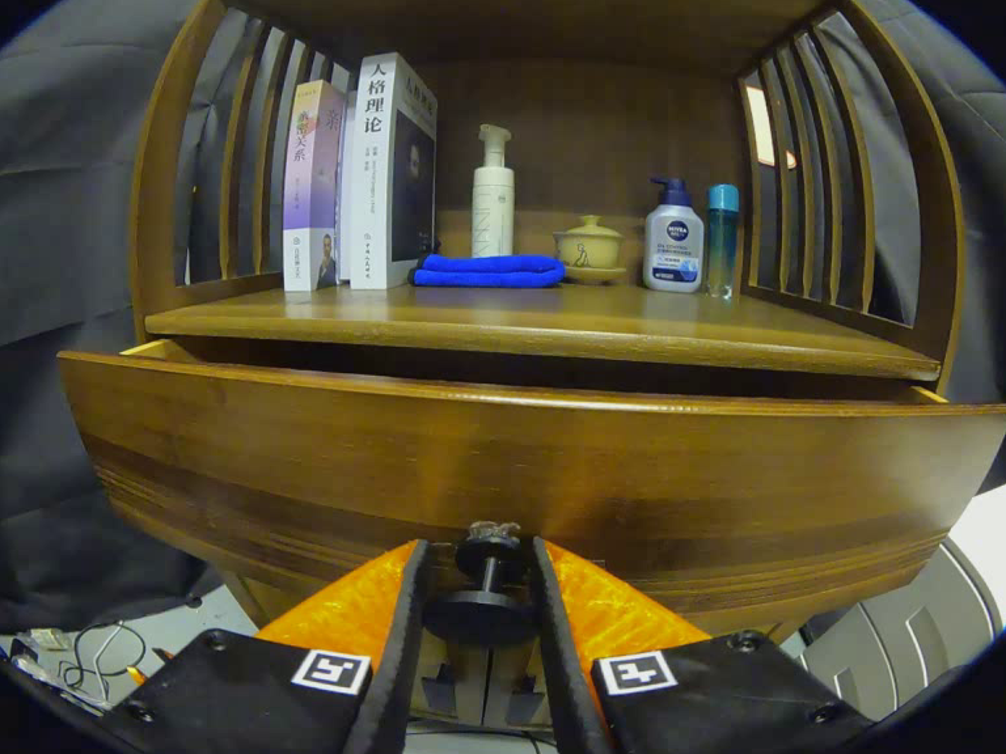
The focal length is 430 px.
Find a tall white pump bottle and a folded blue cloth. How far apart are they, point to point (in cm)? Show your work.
Tall white pump bottle: at (493, 198), depth ≈ 39.9 cm
Folded blue cloth: at (489, 271), depth ≈ 37.3 cm
Offset in the image plane ≈ 10.0 cm
Depth offset = 39.9 - 37.3 = 2.6 cm
Total distance = √(offset in the image plane² + depth offset²) = √(10.0² + 2.6²) = 10.3 cm
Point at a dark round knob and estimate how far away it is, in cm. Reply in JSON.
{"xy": [482, 604], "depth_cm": 10.2}
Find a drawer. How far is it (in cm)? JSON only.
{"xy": [532, 466], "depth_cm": 12.5}
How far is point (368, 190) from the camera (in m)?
0.32
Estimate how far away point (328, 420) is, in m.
0.13
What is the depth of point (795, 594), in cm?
13.1
